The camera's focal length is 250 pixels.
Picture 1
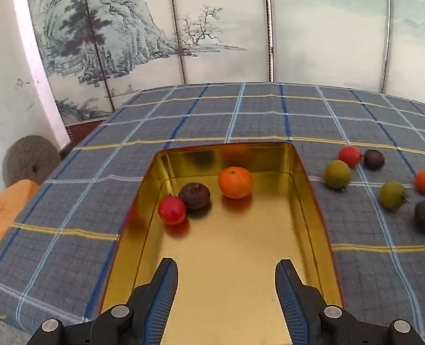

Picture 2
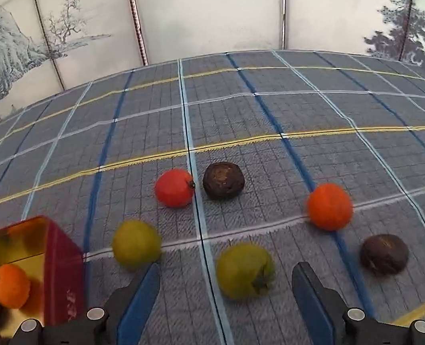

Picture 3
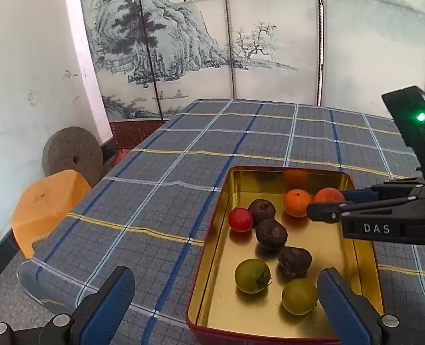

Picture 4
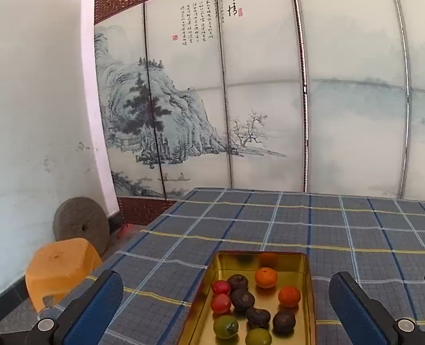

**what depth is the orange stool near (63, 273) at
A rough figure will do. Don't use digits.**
Seven hundred sixteen millimetres.

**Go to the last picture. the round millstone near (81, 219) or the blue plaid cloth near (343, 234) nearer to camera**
The blue plaid cloth.

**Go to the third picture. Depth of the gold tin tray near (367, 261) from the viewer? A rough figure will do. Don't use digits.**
Two hundred eight millimetres.

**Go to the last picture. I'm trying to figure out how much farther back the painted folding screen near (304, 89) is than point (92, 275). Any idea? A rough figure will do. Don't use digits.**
Five hundred thirty-five millimetres.

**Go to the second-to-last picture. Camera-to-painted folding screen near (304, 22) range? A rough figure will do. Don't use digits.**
Eight hundred twenty-six millimetres.

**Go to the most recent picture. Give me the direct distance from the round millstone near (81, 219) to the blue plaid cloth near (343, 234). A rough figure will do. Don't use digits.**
One thousand six hundred thirty-two millimetres.

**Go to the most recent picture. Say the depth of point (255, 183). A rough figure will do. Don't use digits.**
One thousand three hundred fifty-three millimetres.

